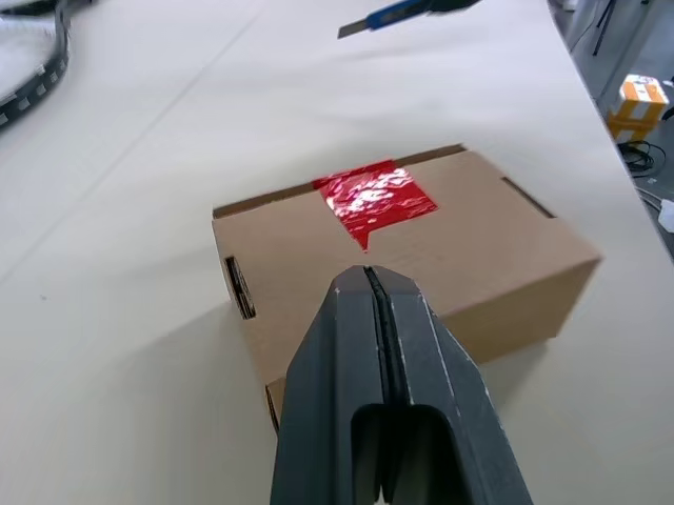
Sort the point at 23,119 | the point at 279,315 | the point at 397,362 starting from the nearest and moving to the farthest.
the point at 397,362
the point at 279,315
the point at 23,119

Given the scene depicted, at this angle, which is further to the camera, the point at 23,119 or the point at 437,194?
the point at 23,119

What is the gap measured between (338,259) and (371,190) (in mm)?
46

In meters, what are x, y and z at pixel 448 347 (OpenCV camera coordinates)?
(0.018, 0.015, 0.065)

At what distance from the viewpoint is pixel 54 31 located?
49.4 centimetres

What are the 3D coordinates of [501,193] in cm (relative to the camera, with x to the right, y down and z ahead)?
(7.0, -2.5, 17.5)

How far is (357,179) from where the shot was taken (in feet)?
0.623

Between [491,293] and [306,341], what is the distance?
8.4 centimetres

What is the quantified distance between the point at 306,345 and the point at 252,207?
11.9 centimetres

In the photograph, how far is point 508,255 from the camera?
146mm

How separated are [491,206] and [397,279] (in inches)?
4.07

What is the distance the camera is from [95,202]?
29.3cm

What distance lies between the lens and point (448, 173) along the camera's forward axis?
18.9 centimetres

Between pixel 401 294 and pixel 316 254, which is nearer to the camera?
pixel 401 294

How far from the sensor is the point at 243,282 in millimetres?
144

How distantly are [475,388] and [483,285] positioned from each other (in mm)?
80

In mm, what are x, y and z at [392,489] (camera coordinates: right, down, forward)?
(9, 38, 67)

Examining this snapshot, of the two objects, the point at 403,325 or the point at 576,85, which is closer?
the point at 403,325

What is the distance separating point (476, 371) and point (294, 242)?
0.345 ft

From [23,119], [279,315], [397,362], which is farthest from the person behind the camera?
[23,119]

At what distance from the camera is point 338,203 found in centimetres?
17.6

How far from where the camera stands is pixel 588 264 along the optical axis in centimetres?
14.5

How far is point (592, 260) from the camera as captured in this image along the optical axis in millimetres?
144
